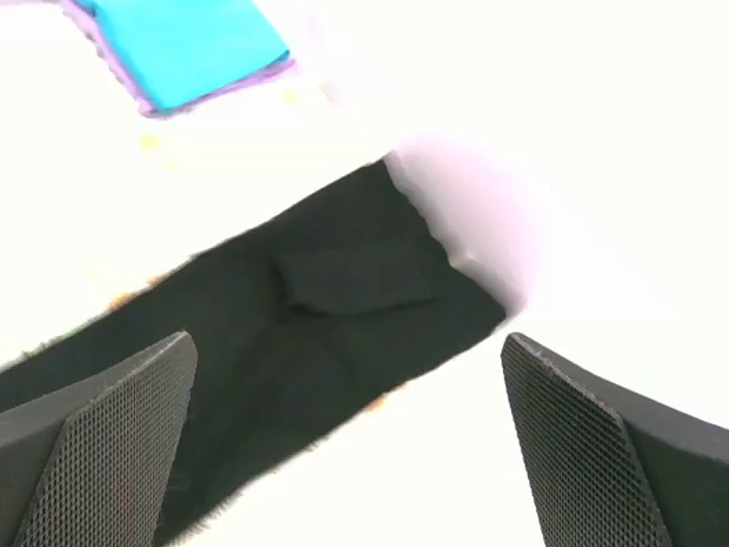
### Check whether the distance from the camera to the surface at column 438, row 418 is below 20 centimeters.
No

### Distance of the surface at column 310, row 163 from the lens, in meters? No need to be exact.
Approximately 0.68 meters

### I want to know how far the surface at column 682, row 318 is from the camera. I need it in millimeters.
Approximately 499 millimeters

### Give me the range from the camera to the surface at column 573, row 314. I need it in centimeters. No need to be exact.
Approximately 60 centimeters

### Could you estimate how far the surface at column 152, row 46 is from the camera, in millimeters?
Approximately 636 millimeters

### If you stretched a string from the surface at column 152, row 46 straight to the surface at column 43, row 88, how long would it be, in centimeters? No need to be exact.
Approximately 13 centimeters

